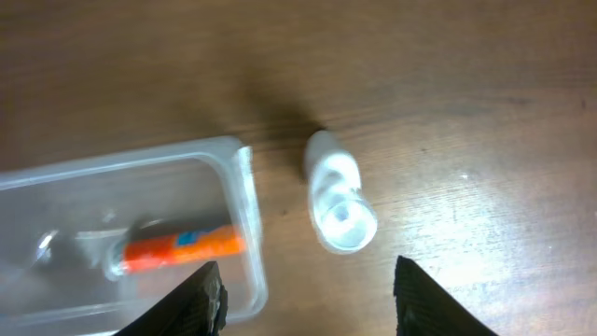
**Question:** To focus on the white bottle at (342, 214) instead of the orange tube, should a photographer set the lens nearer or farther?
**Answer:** Nearer

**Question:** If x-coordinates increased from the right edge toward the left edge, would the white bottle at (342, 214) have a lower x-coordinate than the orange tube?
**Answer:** Yes

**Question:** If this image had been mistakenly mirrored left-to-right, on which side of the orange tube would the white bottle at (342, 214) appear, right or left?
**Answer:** Left

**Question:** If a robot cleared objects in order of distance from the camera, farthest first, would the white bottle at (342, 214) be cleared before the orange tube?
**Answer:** No

